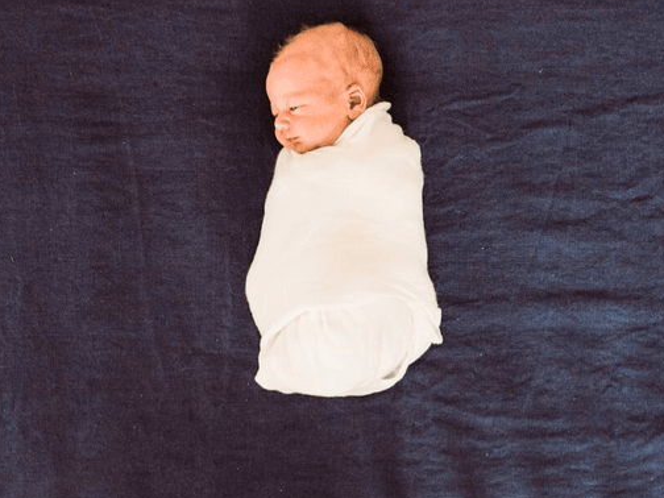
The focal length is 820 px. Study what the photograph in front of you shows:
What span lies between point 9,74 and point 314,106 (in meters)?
0.50

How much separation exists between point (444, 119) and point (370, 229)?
25 centimetres

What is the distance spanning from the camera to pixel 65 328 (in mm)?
1300

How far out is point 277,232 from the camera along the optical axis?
3.94 ft

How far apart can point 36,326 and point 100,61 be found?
43 centimetres

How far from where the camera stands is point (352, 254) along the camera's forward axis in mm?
1134

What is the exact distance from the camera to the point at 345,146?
119 centimetres

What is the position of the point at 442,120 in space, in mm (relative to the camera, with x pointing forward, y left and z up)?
(1287, -174, 202)

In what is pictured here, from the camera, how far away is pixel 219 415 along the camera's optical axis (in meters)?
1.28

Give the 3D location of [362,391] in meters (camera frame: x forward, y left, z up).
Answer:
(1.22, -0.05, -0.21)

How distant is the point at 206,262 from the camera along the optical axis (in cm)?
129

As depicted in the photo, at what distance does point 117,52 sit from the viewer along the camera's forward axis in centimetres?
132

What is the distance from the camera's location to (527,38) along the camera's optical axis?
1.28m

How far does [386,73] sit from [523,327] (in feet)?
1.49

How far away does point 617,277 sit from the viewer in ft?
4.13

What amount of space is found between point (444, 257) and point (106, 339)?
1.77 feet

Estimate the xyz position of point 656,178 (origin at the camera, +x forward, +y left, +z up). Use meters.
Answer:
(1.26, -0.51, 0.11)

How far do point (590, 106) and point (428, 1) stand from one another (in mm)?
303
